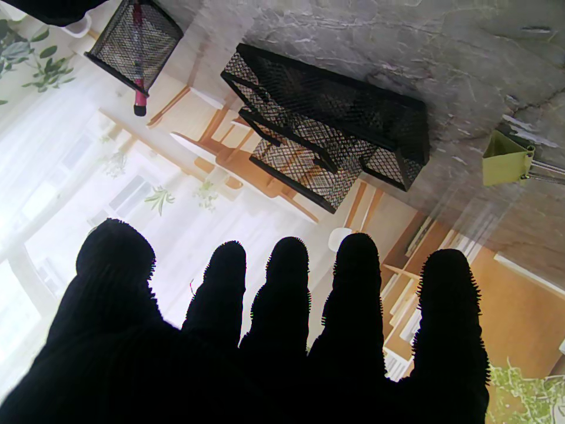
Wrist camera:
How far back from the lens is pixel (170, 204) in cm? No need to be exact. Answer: about 66 centimetres
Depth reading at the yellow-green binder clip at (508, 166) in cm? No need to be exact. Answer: about 22 centimetres
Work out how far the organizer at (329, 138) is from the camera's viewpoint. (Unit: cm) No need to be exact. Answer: about 29 centimetres
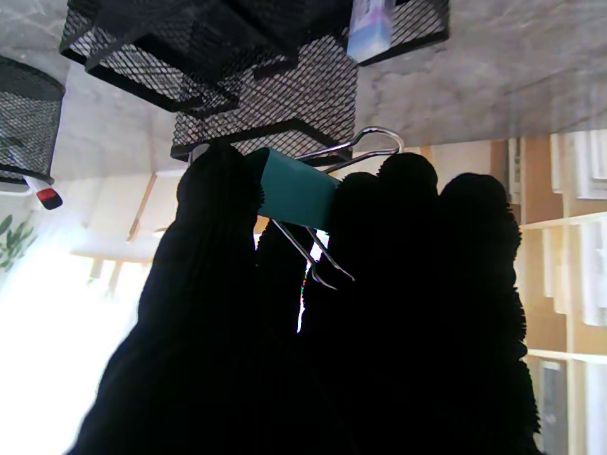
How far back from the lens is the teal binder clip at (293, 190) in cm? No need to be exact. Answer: about 13 centimetres
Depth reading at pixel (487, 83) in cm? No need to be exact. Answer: about 27 centimetres
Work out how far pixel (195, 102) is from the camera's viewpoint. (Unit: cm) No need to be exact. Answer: about 22 centimetres
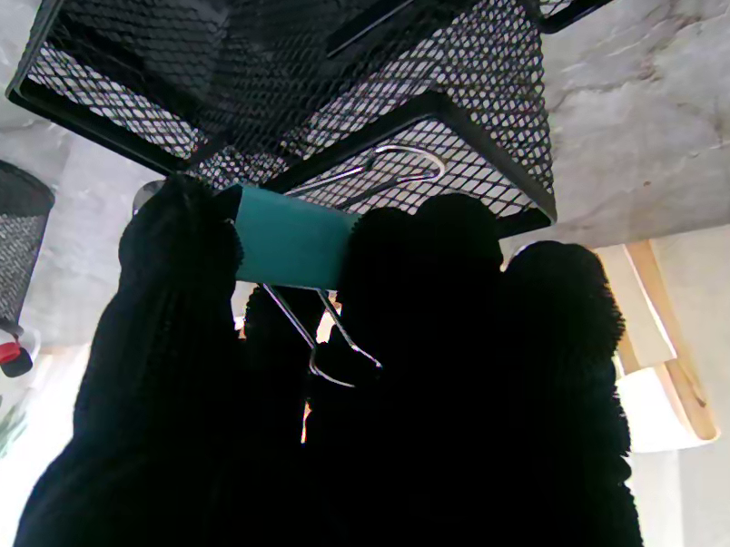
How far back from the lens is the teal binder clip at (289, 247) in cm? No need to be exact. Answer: about 12 centimetres
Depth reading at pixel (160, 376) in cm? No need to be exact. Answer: about 8 centimetres
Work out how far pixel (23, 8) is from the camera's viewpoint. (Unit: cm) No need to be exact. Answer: about 19 centimetres
